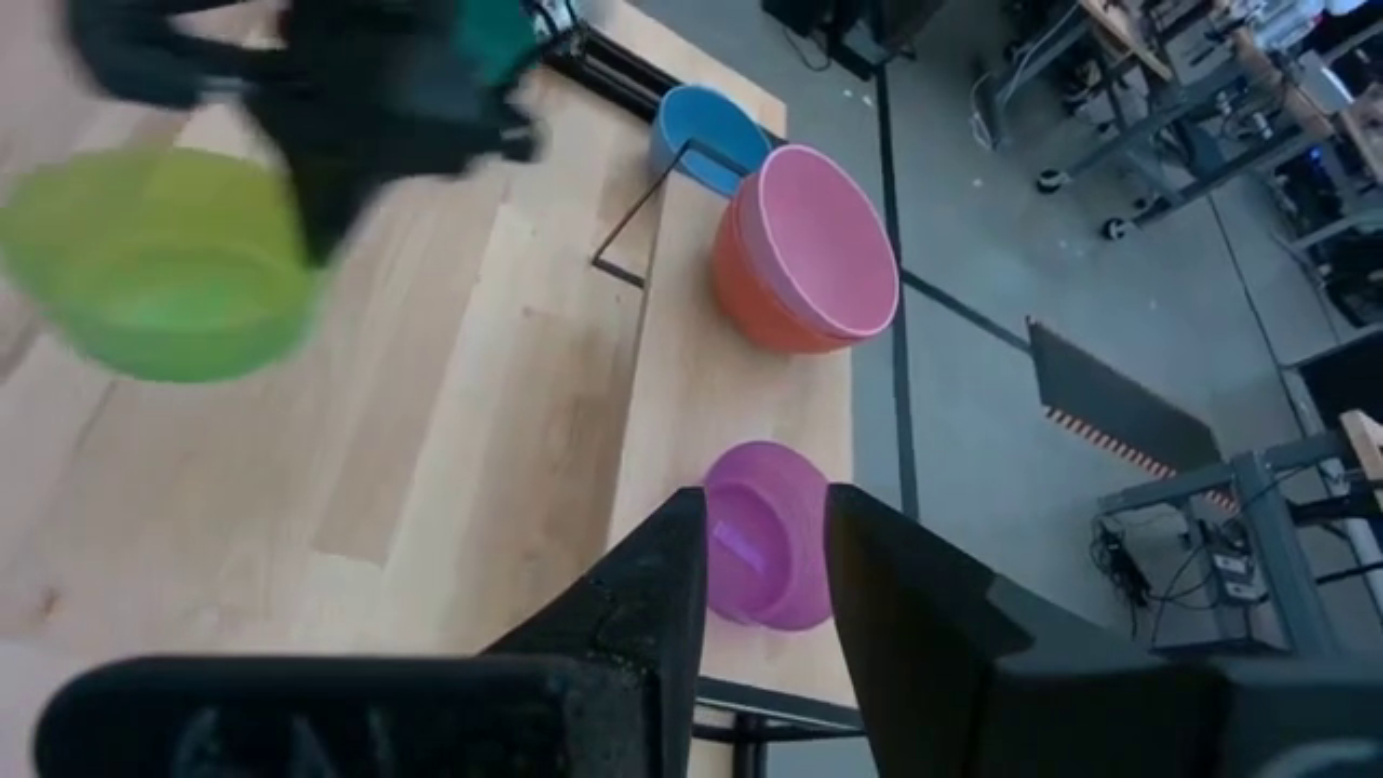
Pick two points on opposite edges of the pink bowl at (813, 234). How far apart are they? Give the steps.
True size ≈ 14.6 cm
Opposite edges: (759, 172), (887, 324)
Size in the image = √((887 − 759)² + (324 − 172)²) = 199 px
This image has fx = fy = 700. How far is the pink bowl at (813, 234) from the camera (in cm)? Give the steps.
Distance from the camera = focal length × true size ÷ size in the image = 700 × 14.6 ÷ 199 = 51.4 cm
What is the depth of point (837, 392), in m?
0.579
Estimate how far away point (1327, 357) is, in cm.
412.5
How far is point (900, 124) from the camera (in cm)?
298.8
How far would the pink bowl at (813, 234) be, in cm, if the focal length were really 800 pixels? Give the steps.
Distance from the camera = focal length × true size ÷ size in the image = 800 × 14.6 ÷ 199 = 58.7 cm
